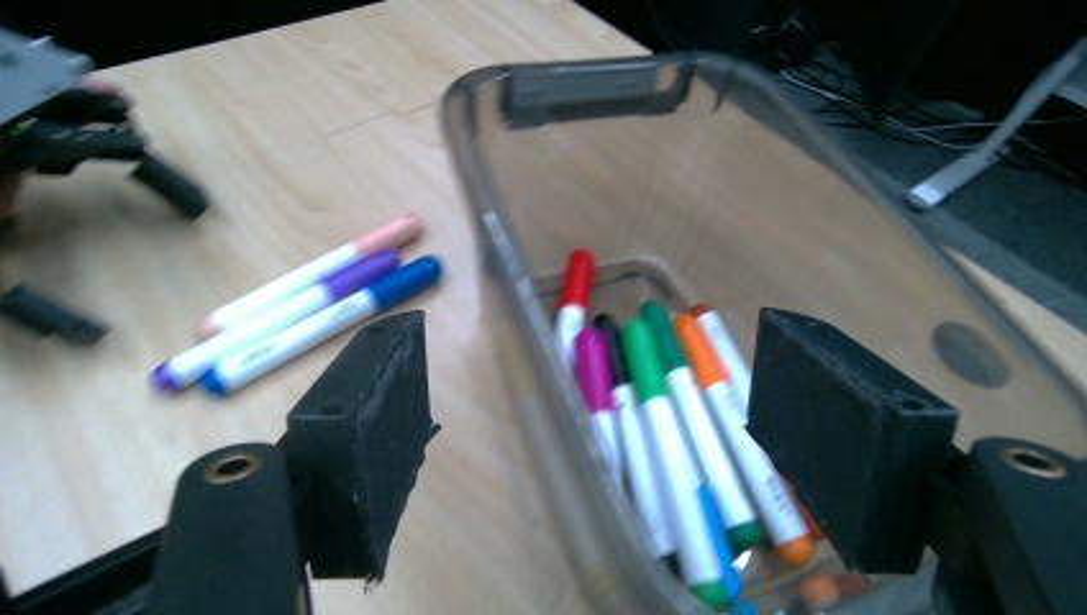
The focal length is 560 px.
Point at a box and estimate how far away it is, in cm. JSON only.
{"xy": [649, 160], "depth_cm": 30.6}
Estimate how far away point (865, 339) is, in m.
0.243
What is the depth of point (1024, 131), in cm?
166.7
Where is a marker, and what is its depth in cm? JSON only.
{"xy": [414, 278], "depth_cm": 31.4}
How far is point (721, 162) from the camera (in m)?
0.296
